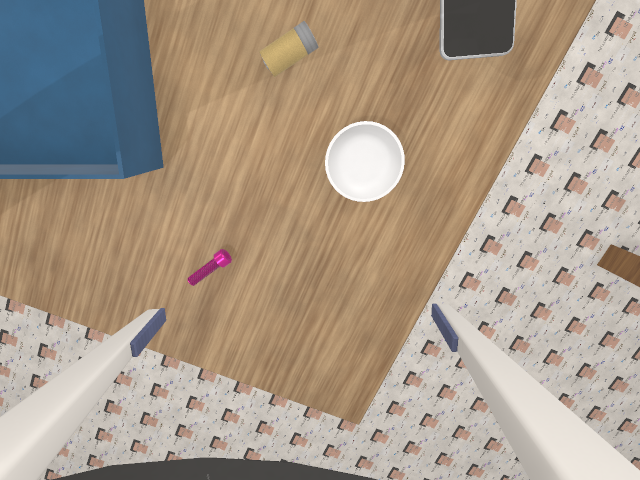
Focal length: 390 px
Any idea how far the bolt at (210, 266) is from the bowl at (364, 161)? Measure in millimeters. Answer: 201 mm.
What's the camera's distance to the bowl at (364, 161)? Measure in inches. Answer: 15.9 in.
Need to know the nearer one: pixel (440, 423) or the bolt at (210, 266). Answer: The bolt at (210, 266).
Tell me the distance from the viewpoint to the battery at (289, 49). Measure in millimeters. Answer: 355 mm.
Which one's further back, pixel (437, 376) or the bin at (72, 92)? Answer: Pixel (437, 376).
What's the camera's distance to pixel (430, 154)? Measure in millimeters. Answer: 406 mm.
